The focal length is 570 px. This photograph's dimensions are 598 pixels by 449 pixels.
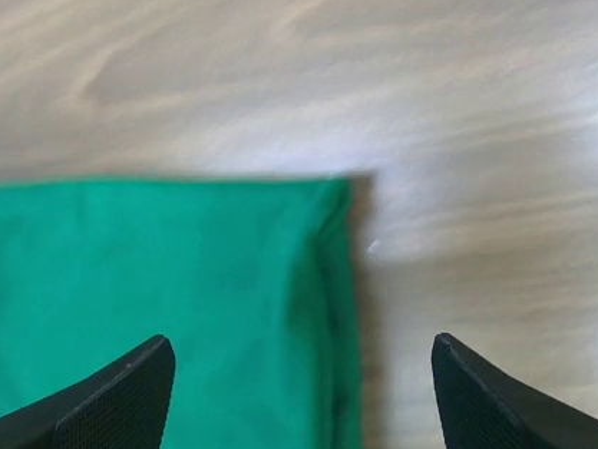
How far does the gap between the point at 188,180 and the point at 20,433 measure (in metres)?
0.182

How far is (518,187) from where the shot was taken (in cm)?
20.6

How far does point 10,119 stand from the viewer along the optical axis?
295mm

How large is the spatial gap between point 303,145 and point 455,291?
0.086 m

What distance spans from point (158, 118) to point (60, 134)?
0.189 feet

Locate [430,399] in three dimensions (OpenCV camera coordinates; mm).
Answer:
(55, 73, 227)

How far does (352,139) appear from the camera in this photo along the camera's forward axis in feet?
0.747

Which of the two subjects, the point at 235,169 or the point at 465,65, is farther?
the point at 235,169

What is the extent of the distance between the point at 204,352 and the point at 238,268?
4.5cm

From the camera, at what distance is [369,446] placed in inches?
9.45

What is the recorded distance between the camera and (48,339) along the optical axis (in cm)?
29.4

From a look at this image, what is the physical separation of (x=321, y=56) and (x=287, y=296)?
0.097 m

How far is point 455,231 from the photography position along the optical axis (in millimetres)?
216

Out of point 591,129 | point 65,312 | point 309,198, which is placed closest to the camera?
point 591,129

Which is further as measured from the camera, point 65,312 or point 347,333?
point 65,312

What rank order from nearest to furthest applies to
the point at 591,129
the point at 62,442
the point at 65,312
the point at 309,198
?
the point at 62,442 < the point at 591,129 < the point at 309,198 < the point at 65,312

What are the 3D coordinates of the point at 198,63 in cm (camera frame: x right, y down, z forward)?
(-4.3, -6.8, 25.0)

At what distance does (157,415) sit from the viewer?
0.133 m

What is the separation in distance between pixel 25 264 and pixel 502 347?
23.6 cm

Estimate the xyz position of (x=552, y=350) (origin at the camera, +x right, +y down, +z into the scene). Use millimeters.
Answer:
(97, 48, 206)

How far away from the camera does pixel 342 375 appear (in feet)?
0.768

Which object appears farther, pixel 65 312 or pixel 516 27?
pixel 65 312

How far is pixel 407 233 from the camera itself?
8.78 inches
